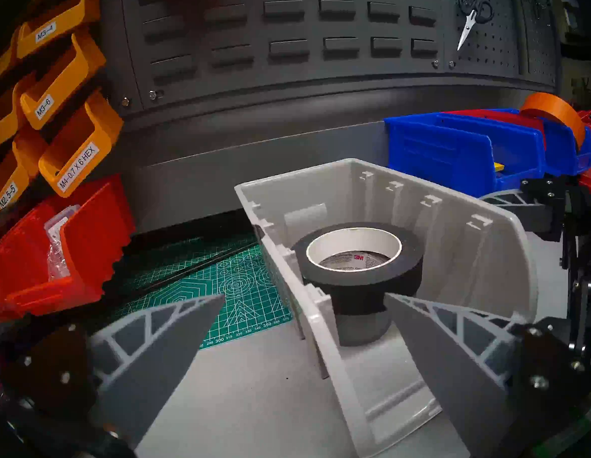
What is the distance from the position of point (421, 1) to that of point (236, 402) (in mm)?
559

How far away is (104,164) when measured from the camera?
0.965 ft

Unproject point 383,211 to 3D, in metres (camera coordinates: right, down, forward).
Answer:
(0.093, -0.018, 0.252)

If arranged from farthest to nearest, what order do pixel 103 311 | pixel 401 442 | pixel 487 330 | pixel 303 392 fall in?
pixel 103 311
pixel 303 392
pixel 401 442
pixel 487 330

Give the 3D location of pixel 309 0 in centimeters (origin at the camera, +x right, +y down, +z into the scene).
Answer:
(1.6, -29.3, 26.8)

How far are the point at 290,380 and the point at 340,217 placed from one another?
0.195 meters

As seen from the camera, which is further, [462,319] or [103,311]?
[103,311]

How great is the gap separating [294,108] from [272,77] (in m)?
0.050

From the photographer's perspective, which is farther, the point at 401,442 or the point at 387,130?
the point at 387,130

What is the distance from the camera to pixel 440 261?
0.636 feet

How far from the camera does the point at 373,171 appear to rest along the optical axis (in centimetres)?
25.6

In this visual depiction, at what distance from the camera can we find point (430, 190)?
7.61 inches

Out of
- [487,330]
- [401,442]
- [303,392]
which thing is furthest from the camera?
[303,392]

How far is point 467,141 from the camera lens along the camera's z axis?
21.9 cm

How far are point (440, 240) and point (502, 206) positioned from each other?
0.053 metres

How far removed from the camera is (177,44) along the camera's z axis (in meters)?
0.255

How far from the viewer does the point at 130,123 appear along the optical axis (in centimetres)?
28.0

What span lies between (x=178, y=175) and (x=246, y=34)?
192 millimetres

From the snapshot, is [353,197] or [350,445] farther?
[353,197]

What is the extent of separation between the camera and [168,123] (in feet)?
0.978

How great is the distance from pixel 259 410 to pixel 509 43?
2.343 feet

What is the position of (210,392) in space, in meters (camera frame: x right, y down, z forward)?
(-0.072, 0.139, 0.192)

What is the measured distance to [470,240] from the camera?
161 mm
